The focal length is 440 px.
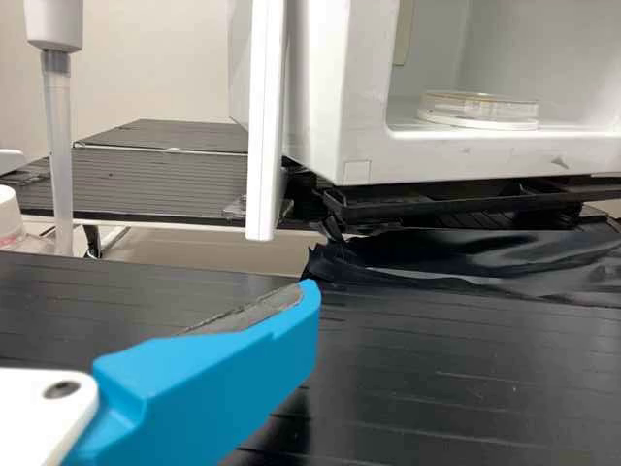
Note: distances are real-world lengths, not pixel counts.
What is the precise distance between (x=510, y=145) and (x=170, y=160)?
0.35 meters

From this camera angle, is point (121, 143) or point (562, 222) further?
point (121, 143)

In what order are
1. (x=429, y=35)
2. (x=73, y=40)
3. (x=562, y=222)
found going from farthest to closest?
1. (x=429, y=35)
2. (x=562, y=222)
3. (x=73, y=40)

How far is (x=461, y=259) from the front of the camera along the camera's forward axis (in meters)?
0.32

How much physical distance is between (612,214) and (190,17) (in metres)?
0.84

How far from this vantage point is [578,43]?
0.43m

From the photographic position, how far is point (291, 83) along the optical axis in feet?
1.03

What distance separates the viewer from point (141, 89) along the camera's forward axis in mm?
967

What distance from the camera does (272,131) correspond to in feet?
0.96

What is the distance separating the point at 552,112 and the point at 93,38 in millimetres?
898

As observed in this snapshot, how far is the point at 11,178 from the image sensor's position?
415 millimetres

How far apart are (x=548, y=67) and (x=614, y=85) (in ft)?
0.26

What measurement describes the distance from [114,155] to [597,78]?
50.9 centimetres

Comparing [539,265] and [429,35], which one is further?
[429,35]

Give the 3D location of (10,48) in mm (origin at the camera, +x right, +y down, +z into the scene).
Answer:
(-633, -389, 919)

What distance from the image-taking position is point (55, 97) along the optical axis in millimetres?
278

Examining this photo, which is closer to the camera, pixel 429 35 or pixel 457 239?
pixel 457 239

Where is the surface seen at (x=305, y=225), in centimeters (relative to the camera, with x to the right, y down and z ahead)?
(-0.4, -0.5, 34.3)

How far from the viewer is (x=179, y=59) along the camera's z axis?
3.083ft

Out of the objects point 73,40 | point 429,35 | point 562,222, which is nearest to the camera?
point 73,40

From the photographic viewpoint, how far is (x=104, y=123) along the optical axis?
1.00m

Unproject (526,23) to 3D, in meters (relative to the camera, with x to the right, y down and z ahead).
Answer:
(0.236, -0.228, 0.480)

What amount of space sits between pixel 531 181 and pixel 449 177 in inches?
3.82
